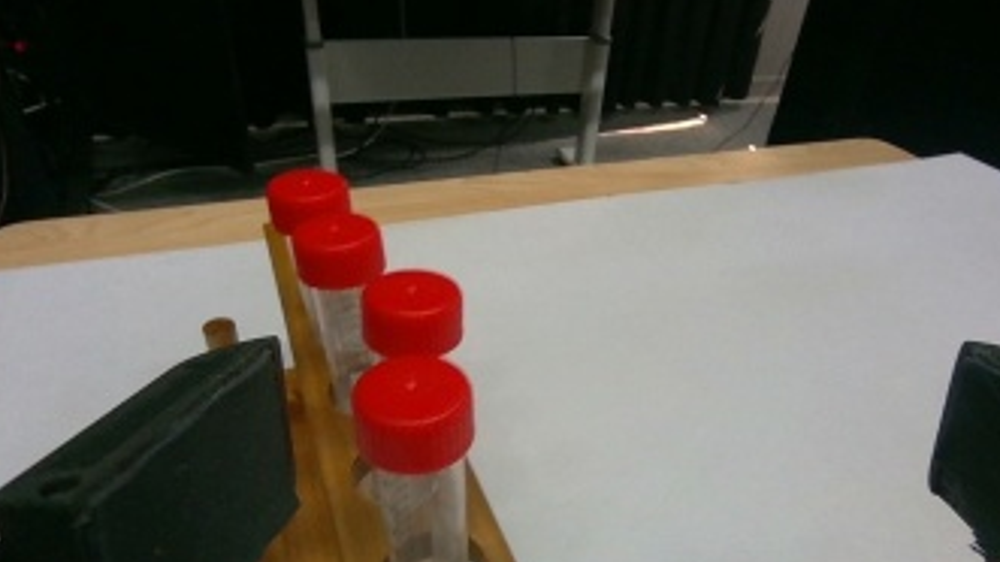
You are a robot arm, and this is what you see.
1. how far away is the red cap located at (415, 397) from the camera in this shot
About 4.4 inches from the camera.
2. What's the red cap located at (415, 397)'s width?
Somewhere near 0.8 inches.
